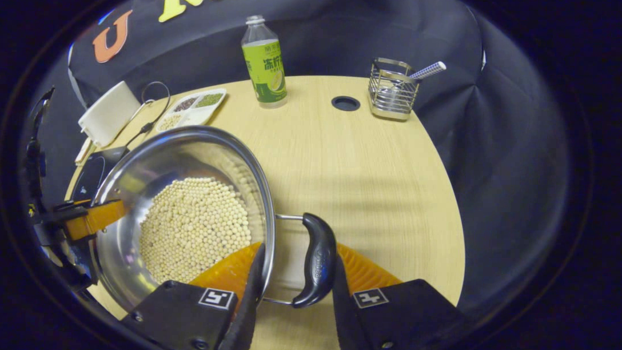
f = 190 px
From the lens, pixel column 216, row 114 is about 0.337 metres away.
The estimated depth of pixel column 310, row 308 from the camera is 0.140 metres.
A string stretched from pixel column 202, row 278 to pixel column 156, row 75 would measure 0.771 metres.
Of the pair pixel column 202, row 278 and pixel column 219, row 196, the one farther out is pixel column 219, row 196.
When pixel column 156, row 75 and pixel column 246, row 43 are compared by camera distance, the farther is pixel column 156, row 75.
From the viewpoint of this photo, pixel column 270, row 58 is 0.238 metres away.
